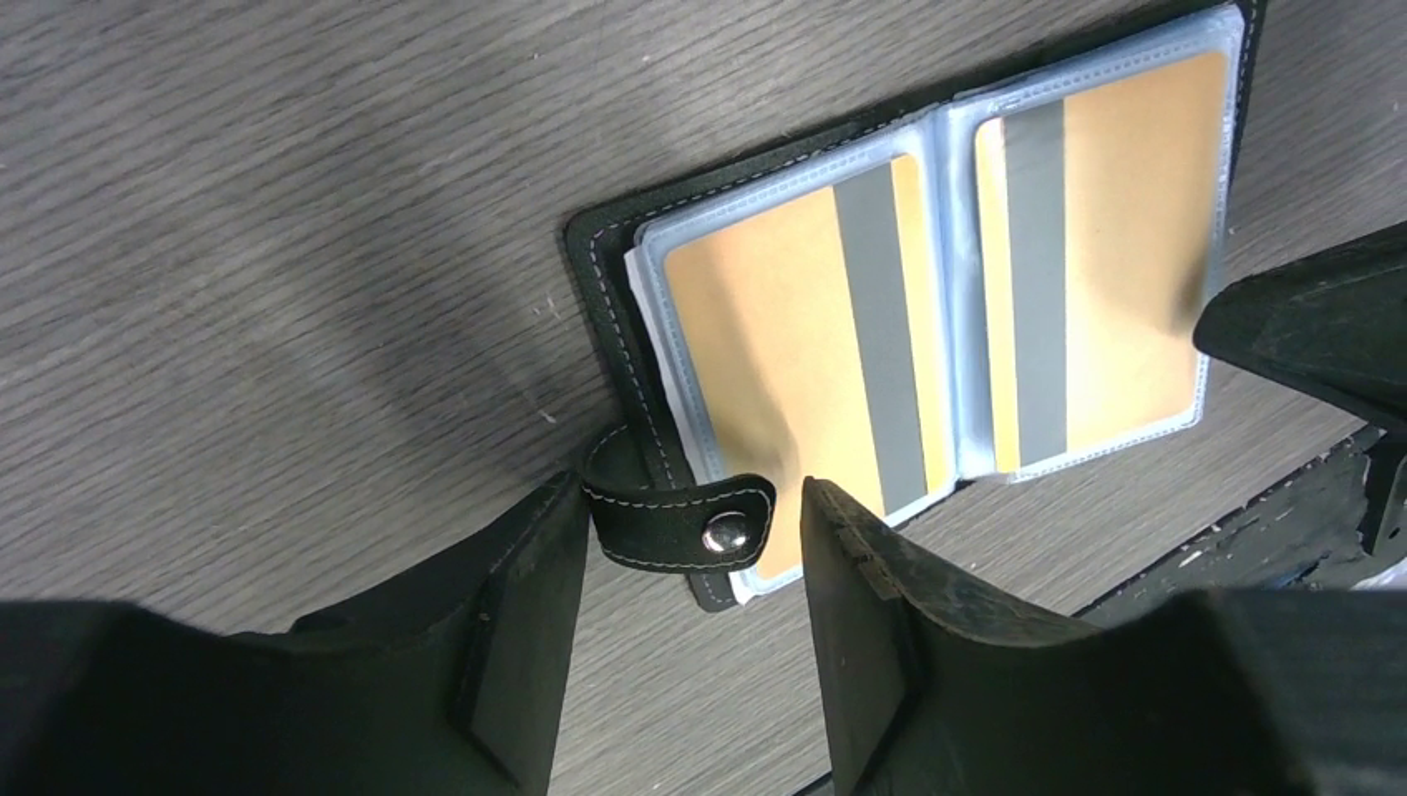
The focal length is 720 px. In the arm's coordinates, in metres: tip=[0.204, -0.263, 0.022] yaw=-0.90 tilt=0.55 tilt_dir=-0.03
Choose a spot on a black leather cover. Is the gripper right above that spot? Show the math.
Black leather cover: pixel (661, 529)
Where the gripper would land: (687, 487)
Error right in the image ~ -0.011 m
Error up in the image ~ 0.001 m
Image right, in the arm's axes = (cos(yaw), sin(yaw)) = (cos(-0.90), sin(-0.90)) = (0.622, -0.783)
Image up, in the arm's axes = (-sin(yaw), cos(yaw)) = (0.783, 0.622)
Move = error right * image right + error up * image up = -0.011 * (0.622, -0.783) + 0.001 * (0.783, 0.622) = (-0.006, 0.009) m
Target = tip + move = (0.204, -0.263) + (-0.006, 0.009) = (0.198, -0.254) m
Distance to move = sqrt((-0.006)**2 + 0.009**2) = 0.011 m
Lined up (within 0.02 m)? 0.011 < 0.02, so yes
